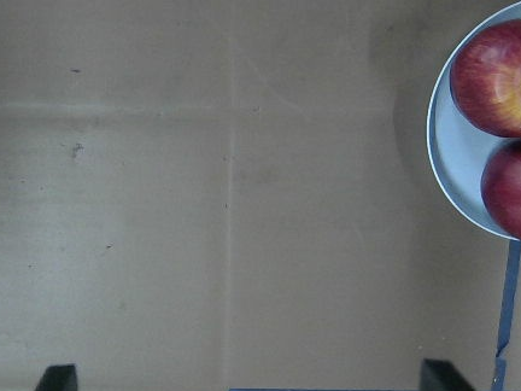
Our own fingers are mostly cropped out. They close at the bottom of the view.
the plate at 460,149 sideways correction: 183 millimeters right
the apple at 519,71 lateral side relative to the gripper: Right
axial distance tip to the apple at 519,71: 204 millimeters
remaining stroke from the fingertips to the plate at 460,149: 272 millimeters
